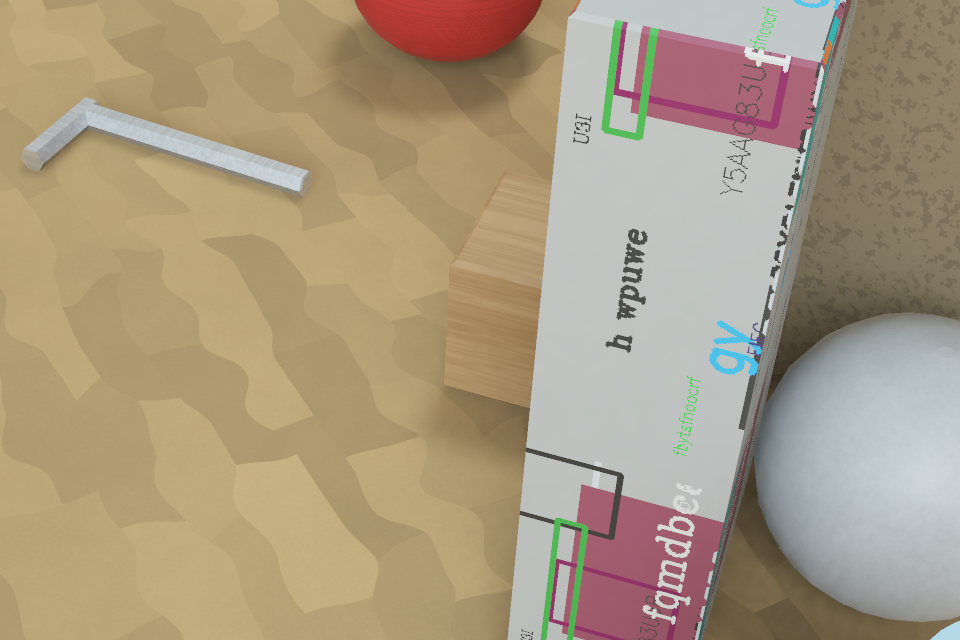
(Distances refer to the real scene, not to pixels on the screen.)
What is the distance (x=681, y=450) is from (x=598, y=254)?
43 millimetres

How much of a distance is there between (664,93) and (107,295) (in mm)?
232

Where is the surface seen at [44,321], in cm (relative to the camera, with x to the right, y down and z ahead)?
(-11.4, 0.0, 42.0)

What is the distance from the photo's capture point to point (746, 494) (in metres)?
0.386

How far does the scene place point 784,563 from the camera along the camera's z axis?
1.213 ft

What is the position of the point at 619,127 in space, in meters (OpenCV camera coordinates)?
(0.021, -0.029, 0.244)

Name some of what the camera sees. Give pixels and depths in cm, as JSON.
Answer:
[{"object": "hex key", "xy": [163, 144], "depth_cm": 47.5}]

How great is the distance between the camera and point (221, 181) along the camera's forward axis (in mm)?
471

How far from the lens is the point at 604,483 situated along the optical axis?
0.962ft

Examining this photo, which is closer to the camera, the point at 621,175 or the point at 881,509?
the point at 621,175

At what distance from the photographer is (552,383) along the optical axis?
282 mm

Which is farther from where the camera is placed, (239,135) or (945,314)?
(239,135)

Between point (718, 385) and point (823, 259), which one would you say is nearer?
point (718, 385)

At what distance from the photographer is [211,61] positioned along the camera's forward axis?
52.0 cm

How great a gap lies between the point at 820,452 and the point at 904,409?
19 mm

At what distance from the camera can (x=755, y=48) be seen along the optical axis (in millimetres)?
229

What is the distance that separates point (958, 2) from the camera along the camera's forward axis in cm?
32.6

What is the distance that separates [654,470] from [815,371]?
65mm
